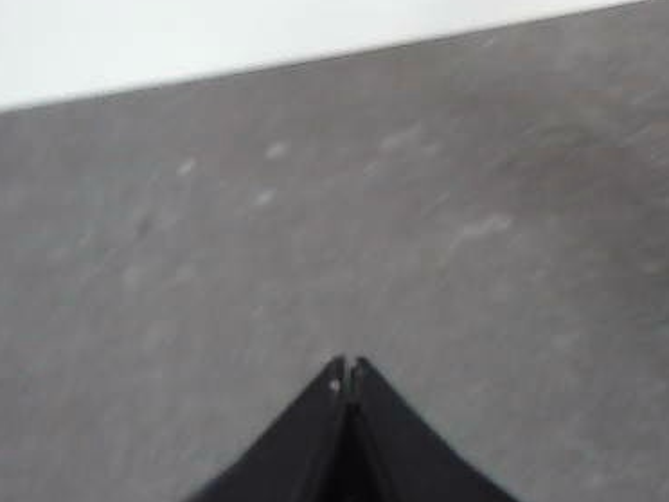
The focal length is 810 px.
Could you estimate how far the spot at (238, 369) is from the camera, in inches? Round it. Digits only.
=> 15
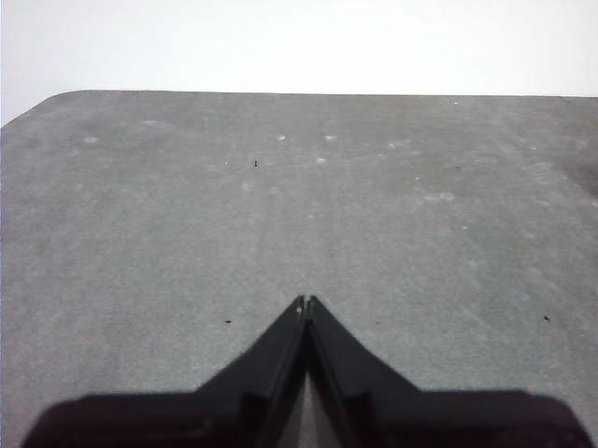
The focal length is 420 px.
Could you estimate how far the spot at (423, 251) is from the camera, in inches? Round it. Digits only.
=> 14
